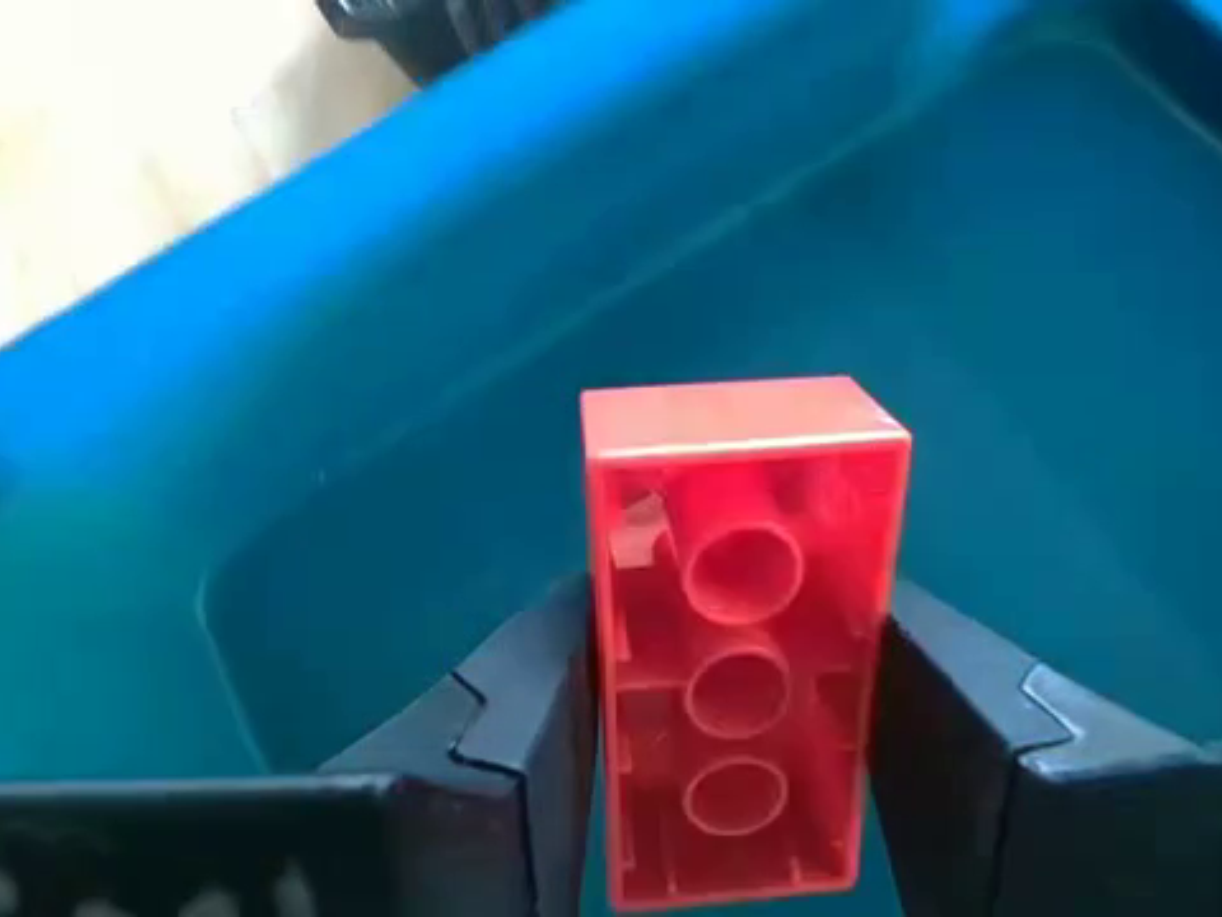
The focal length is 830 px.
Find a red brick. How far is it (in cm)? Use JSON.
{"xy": [742, 625], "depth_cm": 8.7}
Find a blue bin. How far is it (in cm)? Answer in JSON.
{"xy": [120, 561], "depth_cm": 15.7}
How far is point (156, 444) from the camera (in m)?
0.155
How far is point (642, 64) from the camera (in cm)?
14.7
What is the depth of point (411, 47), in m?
0.166
